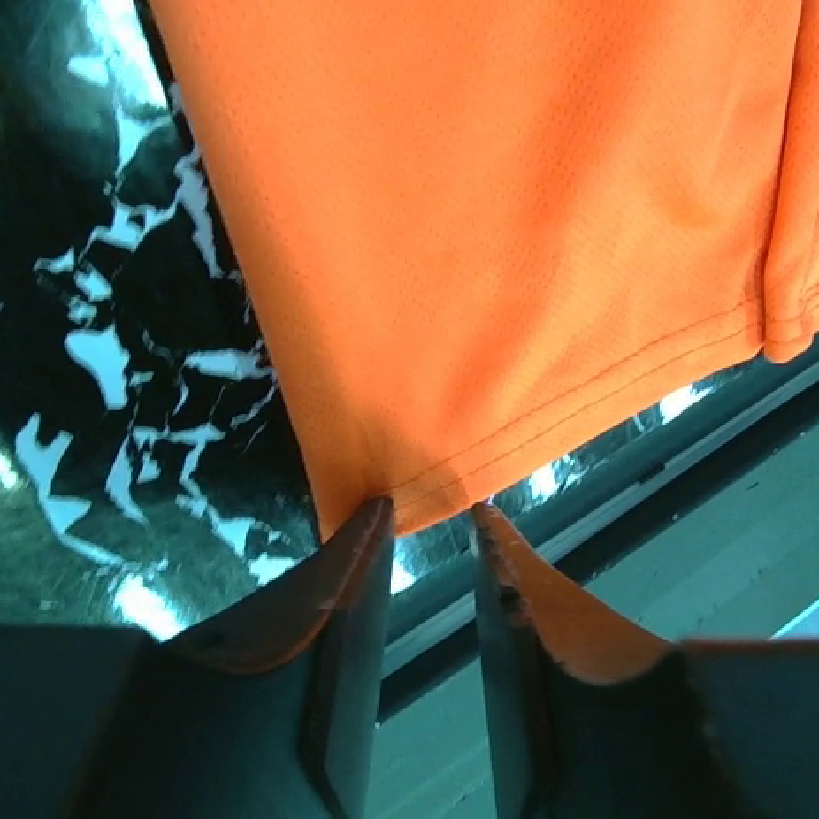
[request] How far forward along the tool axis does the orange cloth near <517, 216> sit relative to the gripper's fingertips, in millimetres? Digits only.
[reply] 34
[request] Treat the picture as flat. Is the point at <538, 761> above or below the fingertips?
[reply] below
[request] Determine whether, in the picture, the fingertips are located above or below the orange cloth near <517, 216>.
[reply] below
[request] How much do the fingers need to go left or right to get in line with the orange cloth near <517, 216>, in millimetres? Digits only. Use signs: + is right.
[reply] 17
